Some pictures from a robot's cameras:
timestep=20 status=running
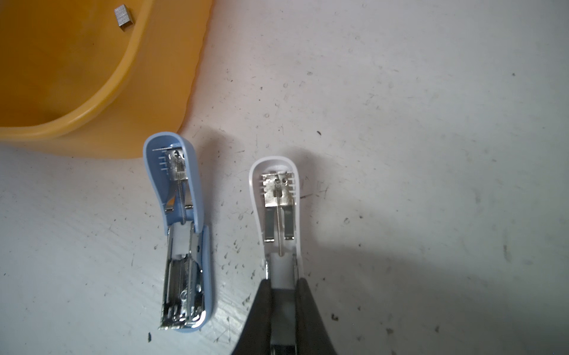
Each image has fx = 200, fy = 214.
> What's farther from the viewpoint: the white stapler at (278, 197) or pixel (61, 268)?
pixel (61, 268)
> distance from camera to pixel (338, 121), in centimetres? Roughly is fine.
15 centimetres
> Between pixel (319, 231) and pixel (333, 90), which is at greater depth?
pixel (333, 90)
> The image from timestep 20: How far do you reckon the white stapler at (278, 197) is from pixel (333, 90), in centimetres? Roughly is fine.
9 centimetres
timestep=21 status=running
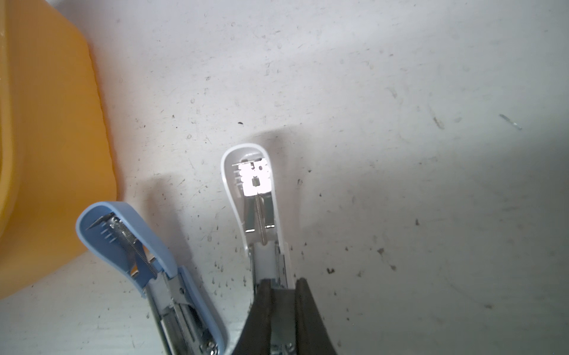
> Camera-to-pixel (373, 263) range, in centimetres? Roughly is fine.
11 centimetres
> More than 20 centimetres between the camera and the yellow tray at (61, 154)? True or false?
false
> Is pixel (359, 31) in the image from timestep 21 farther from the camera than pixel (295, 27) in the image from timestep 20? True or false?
false
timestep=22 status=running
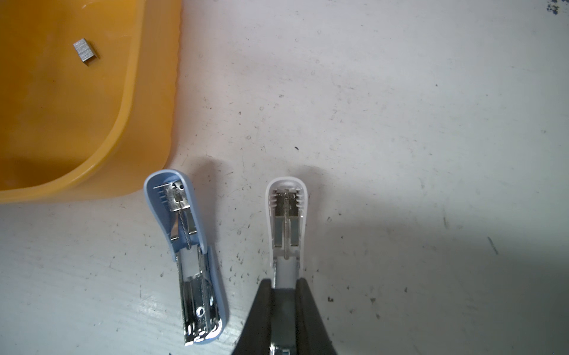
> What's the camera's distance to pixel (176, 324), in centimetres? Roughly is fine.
14 centimetres
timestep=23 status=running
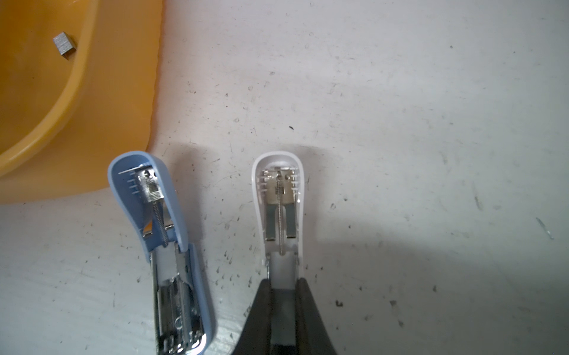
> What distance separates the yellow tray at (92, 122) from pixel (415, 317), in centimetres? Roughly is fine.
20 centimetres
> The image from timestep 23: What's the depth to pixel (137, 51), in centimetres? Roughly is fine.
14 centimetres
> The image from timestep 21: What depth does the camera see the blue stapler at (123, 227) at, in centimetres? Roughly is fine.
13 centimetres
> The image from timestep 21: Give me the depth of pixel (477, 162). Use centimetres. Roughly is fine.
11 centimetres
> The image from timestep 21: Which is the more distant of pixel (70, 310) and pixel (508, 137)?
pixel (70, 310)
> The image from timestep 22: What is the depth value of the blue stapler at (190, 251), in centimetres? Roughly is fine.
14 centimetres
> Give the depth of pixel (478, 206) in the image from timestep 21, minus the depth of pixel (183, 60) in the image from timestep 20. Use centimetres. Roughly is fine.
-4 centimetres
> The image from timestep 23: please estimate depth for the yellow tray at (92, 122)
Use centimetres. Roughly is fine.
10 centimetres
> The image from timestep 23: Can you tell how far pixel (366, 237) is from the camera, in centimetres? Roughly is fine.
13 centimetres
